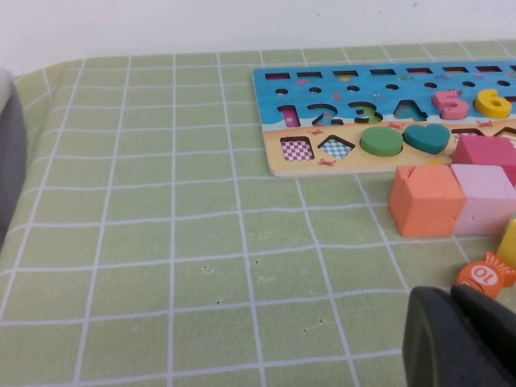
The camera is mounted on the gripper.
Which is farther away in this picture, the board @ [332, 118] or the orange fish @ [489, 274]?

the board

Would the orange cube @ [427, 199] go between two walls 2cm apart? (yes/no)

no

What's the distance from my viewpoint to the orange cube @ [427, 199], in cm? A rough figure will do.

about 31cm

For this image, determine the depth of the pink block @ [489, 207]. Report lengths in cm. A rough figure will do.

about 32cm

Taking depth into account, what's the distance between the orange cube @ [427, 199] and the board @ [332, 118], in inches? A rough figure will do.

about 6in

